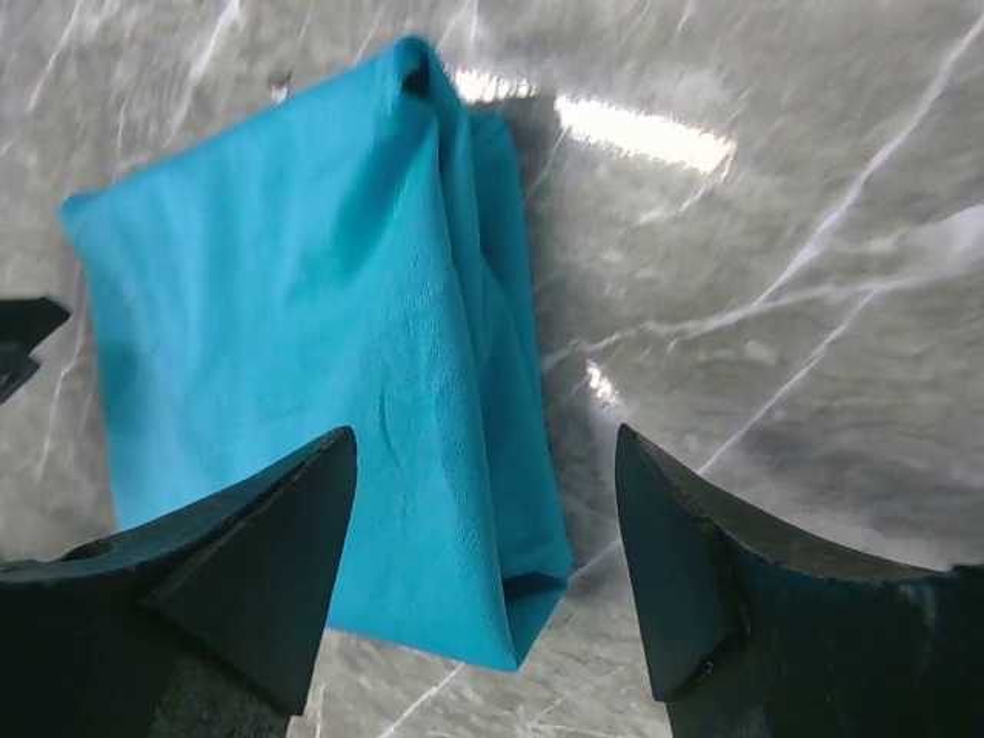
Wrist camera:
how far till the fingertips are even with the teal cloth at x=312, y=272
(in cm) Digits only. 6.7
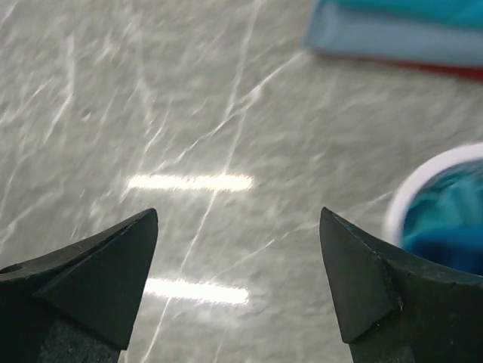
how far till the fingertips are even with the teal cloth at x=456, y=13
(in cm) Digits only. 18.5
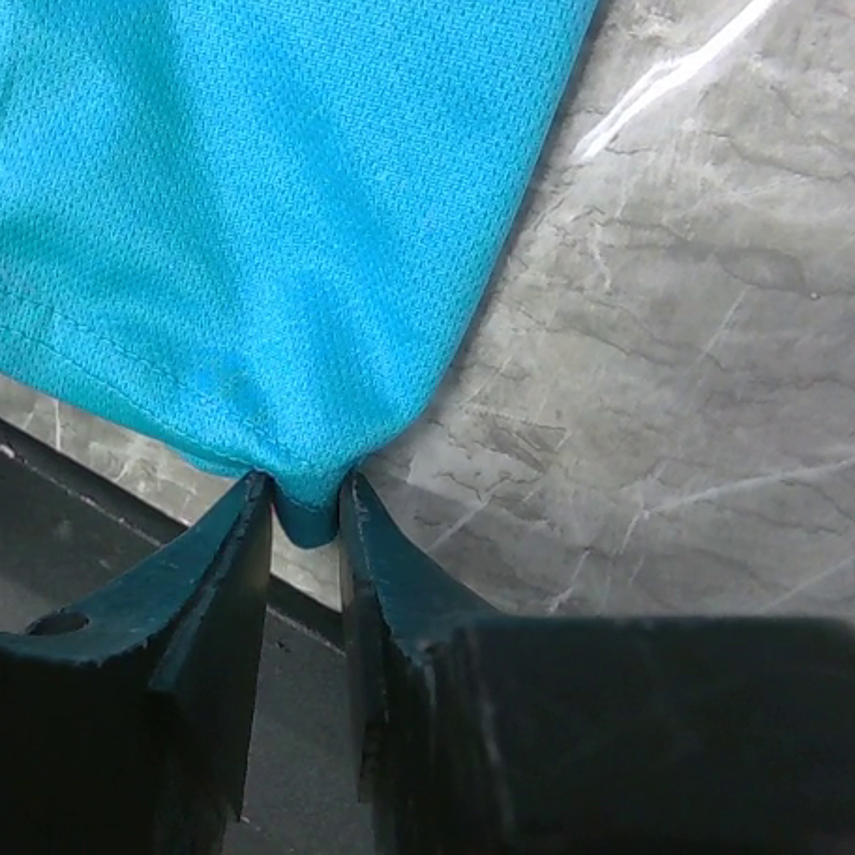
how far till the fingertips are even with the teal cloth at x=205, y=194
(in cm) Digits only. 3.7
